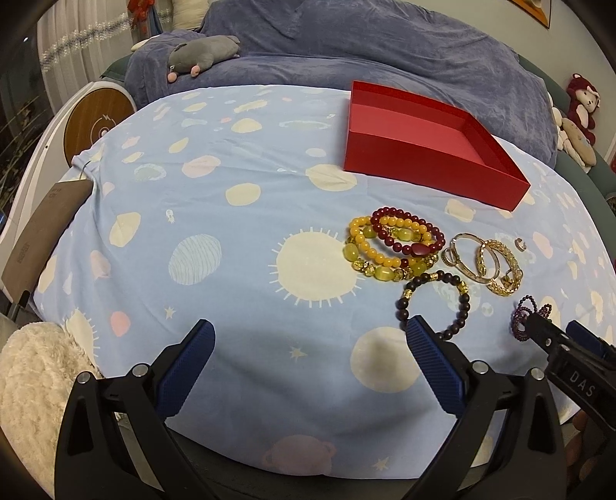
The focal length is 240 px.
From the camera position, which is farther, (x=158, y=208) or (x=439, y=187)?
(x=439, y=187)

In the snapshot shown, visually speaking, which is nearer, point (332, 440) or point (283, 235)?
point (332, 440)

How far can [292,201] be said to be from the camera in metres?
0.211

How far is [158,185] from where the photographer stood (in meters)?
0.224

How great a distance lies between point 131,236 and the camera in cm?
18.2

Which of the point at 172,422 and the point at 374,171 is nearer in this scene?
the point at 172,422

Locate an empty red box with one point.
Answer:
(431, 146)

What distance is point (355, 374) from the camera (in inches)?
5.00

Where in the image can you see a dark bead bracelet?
(458, 304)

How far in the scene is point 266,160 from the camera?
249mm

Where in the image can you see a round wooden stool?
[94,123]

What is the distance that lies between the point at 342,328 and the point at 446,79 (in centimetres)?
134.8

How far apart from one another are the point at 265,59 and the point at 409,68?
2.375 feet

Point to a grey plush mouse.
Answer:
(204, 54)

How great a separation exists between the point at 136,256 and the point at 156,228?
34 mm

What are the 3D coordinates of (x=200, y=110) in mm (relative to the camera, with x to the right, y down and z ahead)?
(-204, -263, 358)

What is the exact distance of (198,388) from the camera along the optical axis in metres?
0.116

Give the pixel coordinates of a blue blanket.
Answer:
(366,42)

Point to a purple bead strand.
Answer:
[518,314]

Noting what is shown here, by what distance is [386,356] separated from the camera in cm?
13.4

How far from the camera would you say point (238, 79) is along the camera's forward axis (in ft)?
2.463

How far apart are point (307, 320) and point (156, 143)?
13.57 inches

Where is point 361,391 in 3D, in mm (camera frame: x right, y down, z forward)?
(31, 84, 120)
